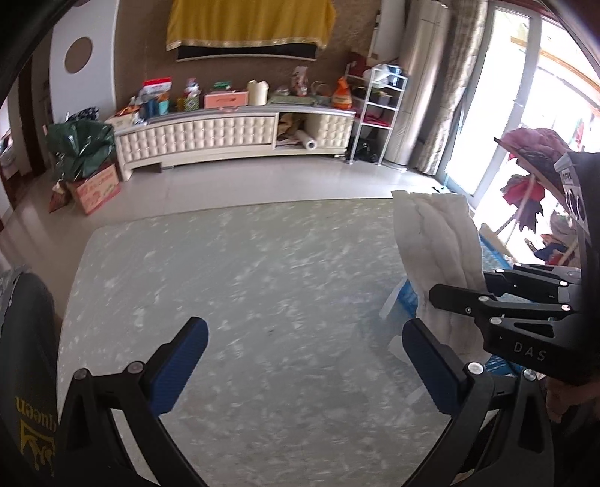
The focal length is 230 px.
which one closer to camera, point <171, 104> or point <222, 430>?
point <222, 430>
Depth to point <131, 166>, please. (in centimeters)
117.4 cm
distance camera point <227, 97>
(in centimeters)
111.3 cm
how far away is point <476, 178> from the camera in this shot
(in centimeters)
153.7 cm
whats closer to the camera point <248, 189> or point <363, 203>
point <363, 203>
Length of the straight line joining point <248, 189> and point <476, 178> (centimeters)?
190.3 cm
